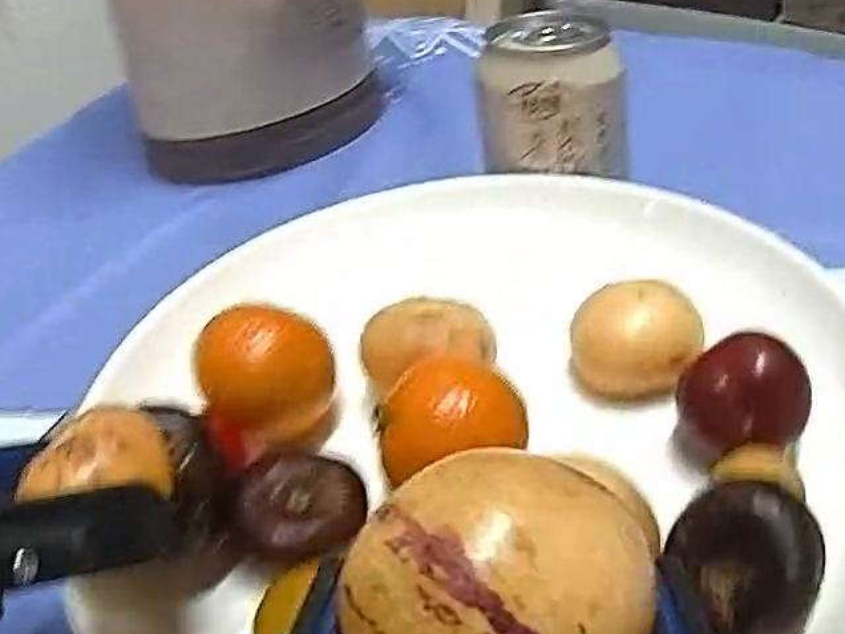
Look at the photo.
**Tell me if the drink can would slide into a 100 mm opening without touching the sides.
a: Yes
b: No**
a

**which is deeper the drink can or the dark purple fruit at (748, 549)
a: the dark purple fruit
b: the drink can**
b

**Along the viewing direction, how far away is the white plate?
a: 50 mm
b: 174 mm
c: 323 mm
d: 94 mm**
c

